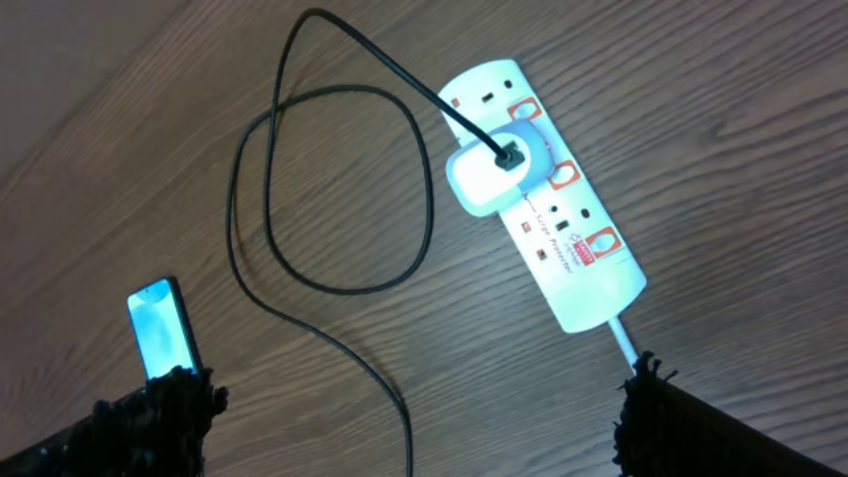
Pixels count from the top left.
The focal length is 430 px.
how much do we shift the wrist sideways to center the fingers on the white adapter
[mm] Answer in a sentence.

With respect to the gripper tips, the lateral displacement of the white adapter is 84 millimeters right.

Robot, how far forward along the gripper's axis is the white adapter from your fingertips in mm? Answer in a sentence.

Along the gripper's pointing direction, the white adapter lies ahead of the fingertips by 219 millimeters.

